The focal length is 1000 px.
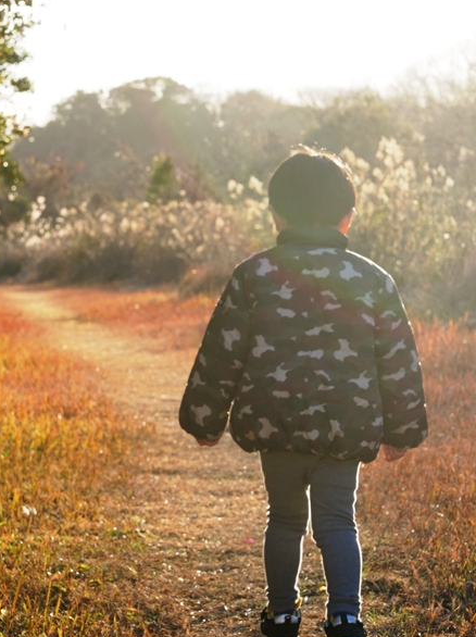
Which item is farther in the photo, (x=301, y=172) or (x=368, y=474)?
(x=368, y=474)

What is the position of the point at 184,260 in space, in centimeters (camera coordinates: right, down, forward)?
(-114, -124, 2151)

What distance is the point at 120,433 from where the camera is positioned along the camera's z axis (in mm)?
7249

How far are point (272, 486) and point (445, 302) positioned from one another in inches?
330

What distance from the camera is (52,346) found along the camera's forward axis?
41.0 feet

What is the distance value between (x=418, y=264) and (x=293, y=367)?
979cm

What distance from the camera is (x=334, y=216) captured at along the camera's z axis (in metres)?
3.72

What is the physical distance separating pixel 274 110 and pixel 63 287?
39.1 metres

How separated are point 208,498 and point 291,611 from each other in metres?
2.33

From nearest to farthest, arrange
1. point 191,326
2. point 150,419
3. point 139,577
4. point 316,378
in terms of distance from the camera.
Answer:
point 316,378 → point 139,577 → point 150,419 → point 191,326

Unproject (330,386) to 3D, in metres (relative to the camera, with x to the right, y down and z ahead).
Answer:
(0.33, 0.24, 3.50)

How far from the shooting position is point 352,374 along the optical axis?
3.54 m

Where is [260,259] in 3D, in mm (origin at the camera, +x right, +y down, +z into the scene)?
(82, -216, 3654)

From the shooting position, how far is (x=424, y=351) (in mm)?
9167

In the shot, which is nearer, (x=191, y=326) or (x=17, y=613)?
(x=17, y=613)

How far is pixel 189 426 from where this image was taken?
3.70 meters

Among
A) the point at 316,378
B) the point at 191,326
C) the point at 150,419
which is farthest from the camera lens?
the point at 191,326

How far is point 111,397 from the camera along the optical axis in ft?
29.7

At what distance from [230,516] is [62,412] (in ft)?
8.43

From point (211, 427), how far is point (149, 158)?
2227 inches

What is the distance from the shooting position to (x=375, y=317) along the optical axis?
361 centimetres

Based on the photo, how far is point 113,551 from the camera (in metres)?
4.71
